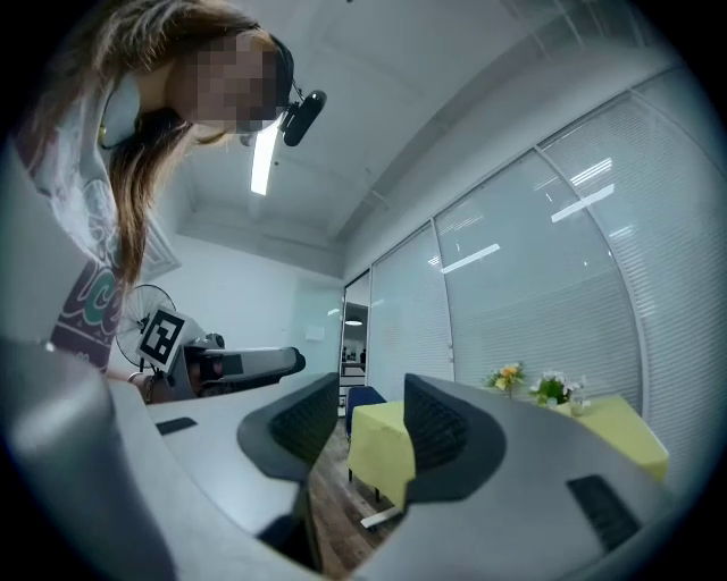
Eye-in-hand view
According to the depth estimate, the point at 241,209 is 8.2 ft from the camera.
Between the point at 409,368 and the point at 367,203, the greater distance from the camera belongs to the point at 367,203.
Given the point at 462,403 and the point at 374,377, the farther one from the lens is the point at 374,377.
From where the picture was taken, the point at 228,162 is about 5.6 ft away.
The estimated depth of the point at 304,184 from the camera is 7.5 ft.
